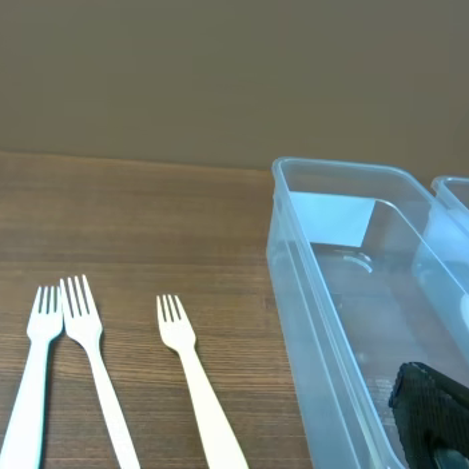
Query: whats the distance gripper tips -> the container at [396, 295]
(in inches) Round it.
Result: 14
